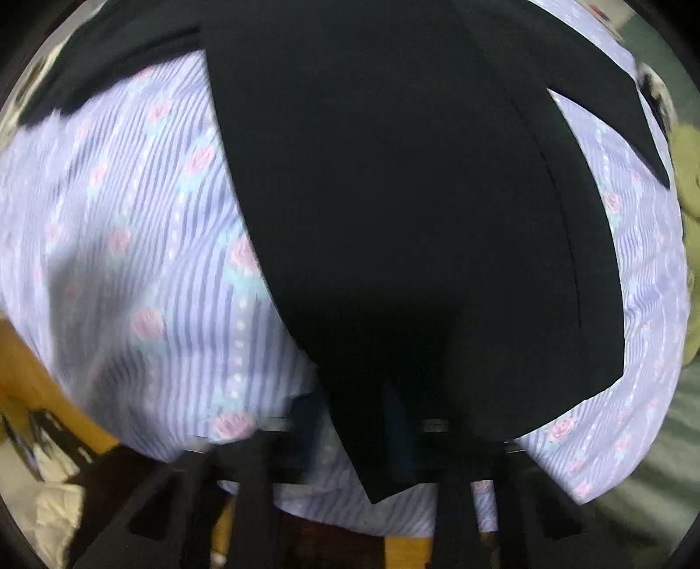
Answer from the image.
Guess how far the surface at [419, 376] is from the lens. Report lengths in inches. Just the number. Answer: 4.2
distance from camera to the surface at [303, 156], in inches? Just the number. Answer: 3.8
10 in: is the surface at [568, 326] farther than that from the camera? Answer: no
So how far away from us is the surface at [190, 392] in this picture, in inches? Just the number. Answer: 4.1
Tell me how far it is between the surface at [397, 77] and the surface at [568, 326]. Report lengths in inches. Just the number. Answer: 5.9
